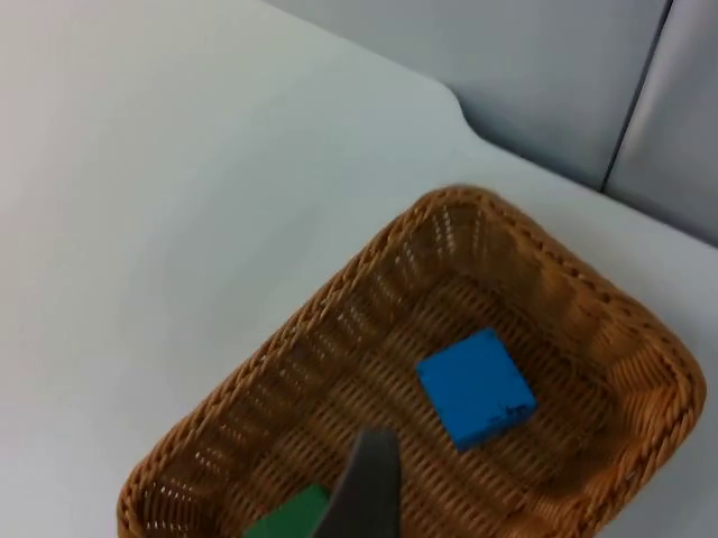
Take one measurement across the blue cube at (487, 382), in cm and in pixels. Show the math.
True size ~ 4.9 cm
Edge pixels: (436, 409), (516, 368)
Size in the image = sqrt((516 - 436)**2 + (409 - 368)**2) = 90 px
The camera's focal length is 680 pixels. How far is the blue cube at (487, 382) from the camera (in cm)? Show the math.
Depth = focal length * true size / size in the image = 680 * 4.9 / 90 = 37.0 cm
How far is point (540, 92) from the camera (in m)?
0.457
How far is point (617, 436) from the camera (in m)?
0.382
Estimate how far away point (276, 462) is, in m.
0.428
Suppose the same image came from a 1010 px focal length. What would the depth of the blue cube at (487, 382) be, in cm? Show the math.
Depth = focal length * true size / size in the image = 1010 * 4.9 / 90 = 55.0 cm
